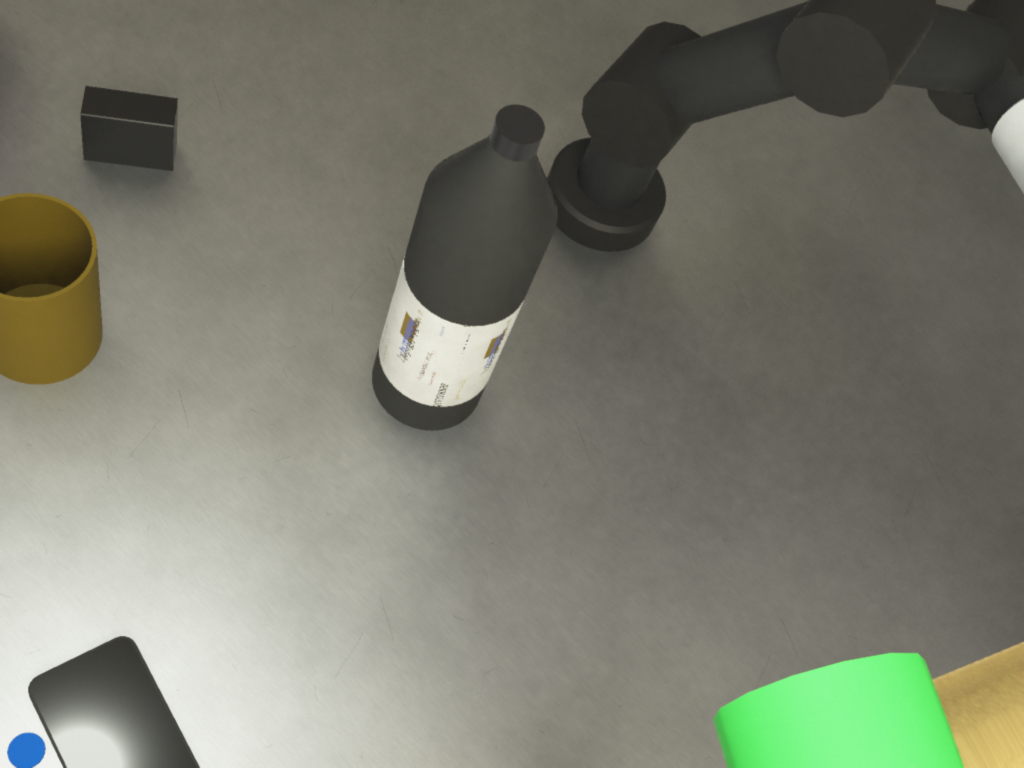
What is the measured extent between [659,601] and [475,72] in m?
0.522

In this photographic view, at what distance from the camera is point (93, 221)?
3.371 feet

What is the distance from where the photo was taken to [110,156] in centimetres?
104.9

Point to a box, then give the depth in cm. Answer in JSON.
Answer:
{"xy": [129, 128], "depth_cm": 102.0}

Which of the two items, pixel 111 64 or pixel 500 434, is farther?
pixel 111 64

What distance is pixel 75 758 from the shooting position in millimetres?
823

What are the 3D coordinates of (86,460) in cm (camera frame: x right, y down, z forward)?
(-30.4, 5.5, 93.0)

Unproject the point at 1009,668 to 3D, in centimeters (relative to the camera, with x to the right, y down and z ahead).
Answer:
(16.6, 9.5, 43.4)

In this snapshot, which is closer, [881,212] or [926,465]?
[926,465]

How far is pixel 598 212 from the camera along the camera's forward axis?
110.7 centimetres

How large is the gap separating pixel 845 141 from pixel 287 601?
2.346 feet

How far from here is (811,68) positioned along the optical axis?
0.879 metres

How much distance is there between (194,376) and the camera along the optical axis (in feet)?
3.222

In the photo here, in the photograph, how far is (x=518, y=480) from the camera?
3.291 ft

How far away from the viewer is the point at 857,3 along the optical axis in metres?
0.846

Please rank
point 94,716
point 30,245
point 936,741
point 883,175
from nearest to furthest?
1. point 936,741
2. point 94,716
3. point 30,245
4. point 883,175

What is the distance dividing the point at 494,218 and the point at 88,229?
11.66 inches

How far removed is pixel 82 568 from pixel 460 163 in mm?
382
